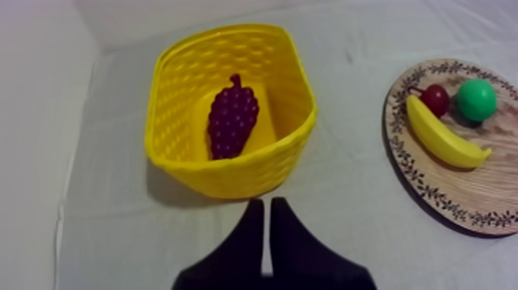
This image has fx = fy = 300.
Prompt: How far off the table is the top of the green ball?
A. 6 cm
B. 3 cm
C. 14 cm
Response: A. 6 cm

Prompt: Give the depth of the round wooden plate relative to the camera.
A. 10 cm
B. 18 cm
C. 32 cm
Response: C. 32 cm

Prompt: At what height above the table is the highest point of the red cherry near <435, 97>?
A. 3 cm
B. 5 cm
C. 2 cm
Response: B. 5 cm

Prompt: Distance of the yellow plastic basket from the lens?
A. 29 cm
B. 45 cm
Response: B. 45 cm

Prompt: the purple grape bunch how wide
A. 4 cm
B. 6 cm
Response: B. 6 cm

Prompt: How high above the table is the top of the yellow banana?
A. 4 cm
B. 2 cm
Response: A. 4 cm

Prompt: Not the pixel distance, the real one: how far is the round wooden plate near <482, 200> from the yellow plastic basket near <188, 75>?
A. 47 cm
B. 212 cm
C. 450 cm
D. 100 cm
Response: A. 47 cm

